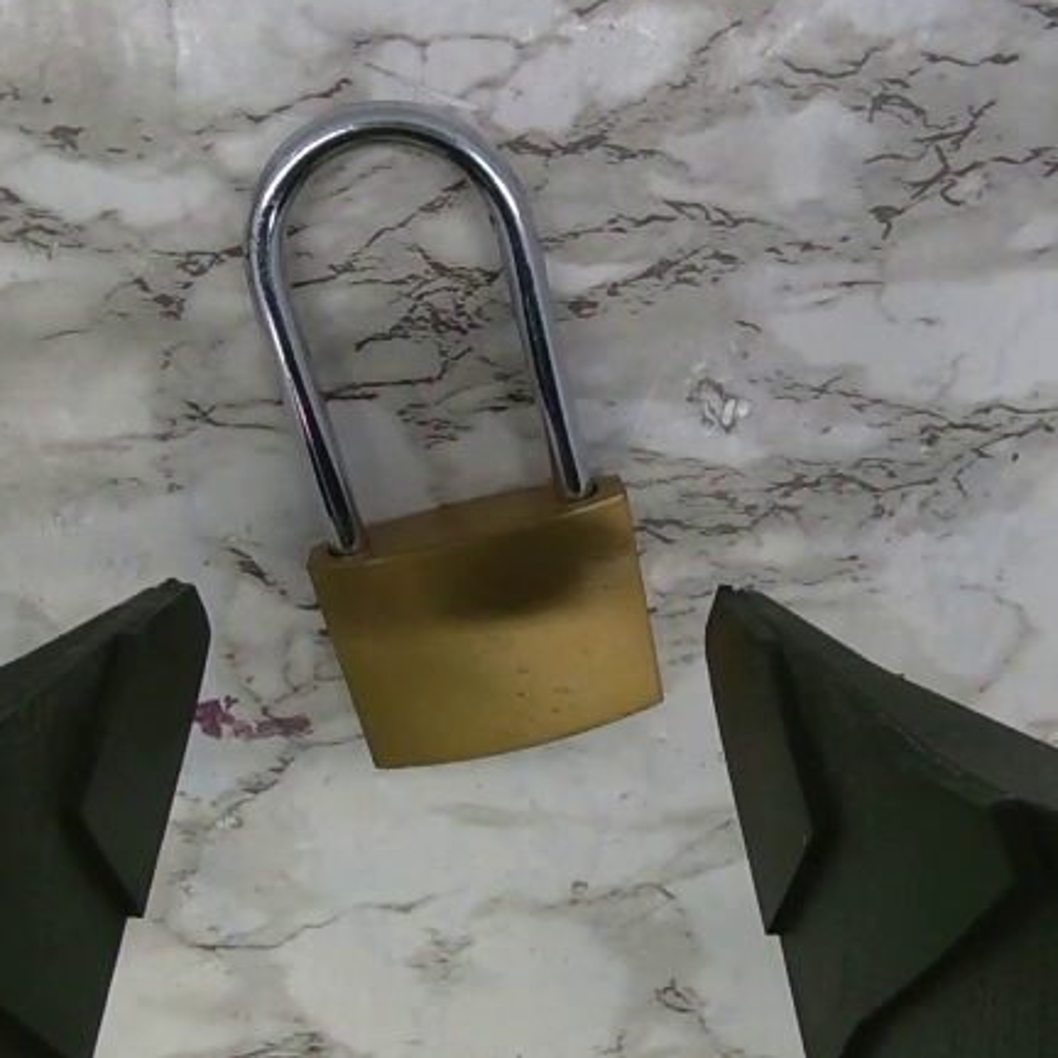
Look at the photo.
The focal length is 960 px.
Pulling the shackle toward the side edge of the photo it's closest to: left or right?

left

If you counted objects on each side of the photo's vertical midline, which side's count, left or right, would include the shackle?

left

